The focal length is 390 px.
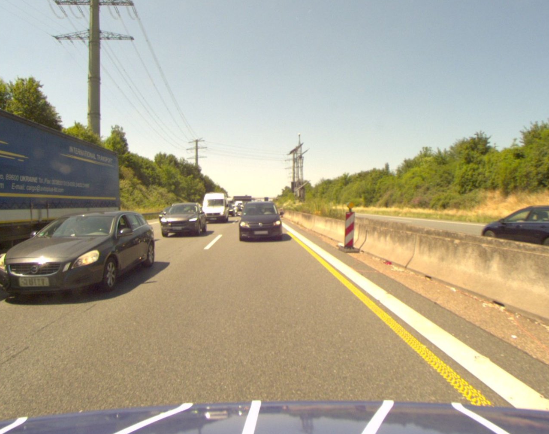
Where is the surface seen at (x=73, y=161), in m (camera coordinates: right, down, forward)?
(-6.98, -1.91, 13.13)

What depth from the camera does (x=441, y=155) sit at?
214 ft

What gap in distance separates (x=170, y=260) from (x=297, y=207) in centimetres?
2063

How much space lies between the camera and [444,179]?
191 ft

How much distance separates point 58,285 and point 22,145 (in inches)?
241

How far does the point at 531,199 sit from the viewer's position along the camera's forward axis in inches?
1527

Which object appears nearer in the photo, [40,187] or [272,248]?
[40,187]

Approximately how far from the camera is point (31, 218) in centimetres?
1039

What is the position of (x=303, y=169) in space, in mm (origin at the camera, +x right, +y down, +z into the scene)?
(2399, -4189, 34368)

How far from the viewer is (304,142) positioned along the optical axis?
37200mm

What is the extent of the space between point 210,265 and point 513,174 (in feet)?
140

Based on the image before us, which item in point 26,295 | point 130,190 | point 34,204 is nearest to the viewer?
point 26,295

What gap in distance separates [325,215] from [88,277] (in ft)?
54.2

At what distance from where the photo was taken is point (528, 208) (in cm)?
3750

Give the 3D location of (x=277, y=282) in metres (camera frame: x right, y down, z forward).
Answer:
(0.03, 1.36, 8.24)

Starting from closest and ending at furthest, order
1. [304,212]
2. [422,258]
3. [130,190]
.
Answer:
[422,258] < [304,212] < [130,190]

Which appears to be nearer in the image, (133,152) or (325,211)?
(325,211)

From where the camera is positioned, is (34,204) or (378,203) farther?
(378,203)

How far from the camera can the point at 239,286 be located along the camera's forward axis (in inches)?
312

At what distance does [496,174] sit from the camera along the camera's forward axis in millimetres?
46930

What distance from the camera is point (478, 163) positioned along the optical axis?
168 feet

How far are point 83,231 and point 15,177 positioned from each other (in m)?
3.09

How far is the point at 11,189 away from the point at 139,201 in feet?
152
